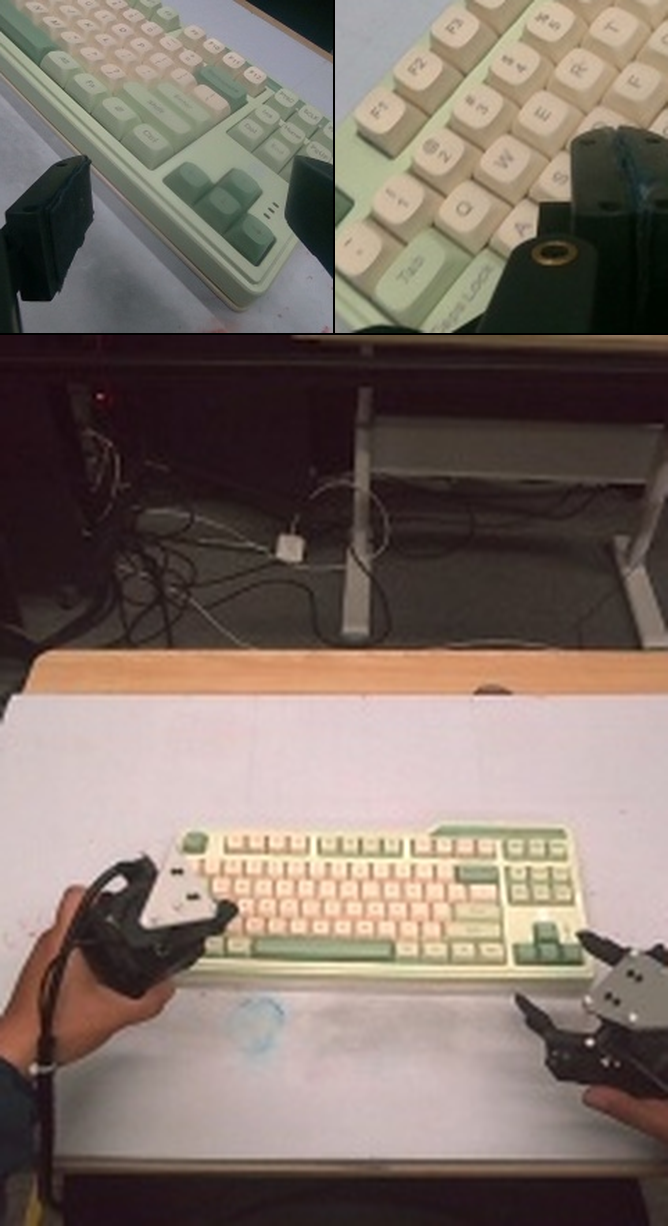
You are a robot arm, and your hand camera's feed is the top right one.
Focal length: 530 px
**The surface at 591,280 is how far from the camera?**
Maybe 2.7 inches.

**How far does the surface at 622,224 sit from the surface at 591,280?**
About 0.7 inches.

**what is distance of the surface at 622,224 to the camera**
Maybe 3.4 inches.

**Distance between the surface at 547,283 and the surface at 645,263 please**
Straight line: 0.9 inches.

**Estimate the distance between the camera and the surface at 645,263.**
It's 3.3 inches away.

